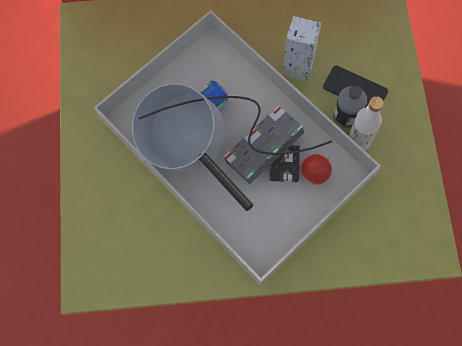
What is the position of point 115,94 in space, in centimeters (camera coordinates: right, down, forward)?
(-29.2, -20.0, 157.7)

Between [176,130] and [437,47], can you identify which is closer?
[176,130]

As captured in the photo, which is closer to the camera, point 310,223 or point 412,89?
point 310,223

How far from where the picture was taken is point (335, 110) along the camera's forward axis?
1.573 metres

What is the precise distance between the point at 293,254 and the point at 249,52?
0.532 m

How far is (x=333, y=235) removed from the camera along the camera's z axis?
4.968ft

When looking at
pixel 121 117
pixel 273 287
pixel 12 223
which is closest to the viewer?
pixel 273 287

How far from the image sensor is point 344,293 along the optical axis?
2151 mm

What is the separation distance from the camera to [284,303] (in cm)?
214.7

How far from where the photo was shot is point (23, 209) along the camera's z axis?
7.483 feet

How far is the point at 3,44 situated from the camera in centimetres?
249.6

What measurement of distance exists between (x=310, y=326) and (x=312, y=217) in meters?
0.726

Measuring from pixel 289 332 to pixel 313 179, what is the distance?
81.2cm

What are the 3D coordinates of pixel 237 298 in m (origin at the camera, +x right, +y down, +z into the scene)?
(0.015, 0.298, 1.483)

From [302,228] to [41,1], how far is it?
1.637 meters

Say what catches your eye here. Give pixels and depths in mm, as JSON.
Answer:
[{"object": "phone", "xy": [351, 78], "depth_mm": 1632}]

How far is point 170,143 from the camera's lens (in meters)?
1.551

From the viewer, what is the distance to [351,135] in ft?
5.024
